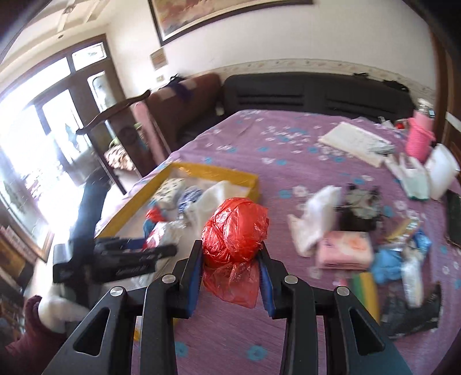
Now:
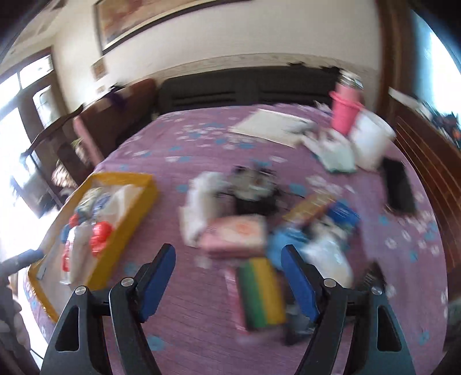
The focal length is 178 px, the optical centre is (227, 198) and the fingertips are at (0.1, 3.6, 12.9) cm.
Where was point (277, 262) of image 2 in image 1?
[379, 278]
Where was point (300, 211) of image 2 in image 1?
[399, 234]
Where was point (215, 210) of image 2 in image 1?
[331, 223]
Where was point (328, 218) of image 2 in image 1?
[413, 242]
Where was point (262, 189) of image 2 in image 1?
[372, 209]
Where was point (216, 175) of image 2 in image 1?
[338, 190]
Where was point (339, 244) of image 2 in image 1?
[419, 266]
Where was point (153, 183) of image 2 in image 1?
[257, 185]
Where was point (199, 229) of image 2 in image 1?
[315, 240]
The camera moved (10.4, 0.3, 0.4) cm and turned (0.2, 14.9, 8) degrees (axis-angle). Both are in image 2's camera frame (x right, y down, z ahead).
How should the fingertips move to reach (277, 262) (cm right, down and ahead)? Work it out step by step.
Same point in image 1: (379, 278)
Lens distortion: too large to triangulate
Depth ≈ 18.8 cm
Right of the camera ≈ 5.7 cm
Down from the camera ≈ 7.3 cm
Offset = (right, down, depth) − fingertips = (5.7, 7.3, 18.8) − (0.1, 3.6, 12.9) = (5.6, 3.7, 5.9) cm
Between the fingers? no
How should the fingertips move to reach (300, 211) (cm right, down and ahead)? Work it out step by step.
Same point in image 1: (399, 234)
Lens distortion: too large to triangulate
Depth ≈ 19.8 cm
Right of the camera ≈ 8.6 cm
Down from the camera ≈ 1.5 cm
Offset = (right, down, depth) − fingertips = (8.6, 1.5, 19.8) − (0.1, 3.6, 12.9) = (8.5, -2.1, 6.9) cm
Between the fingers? no
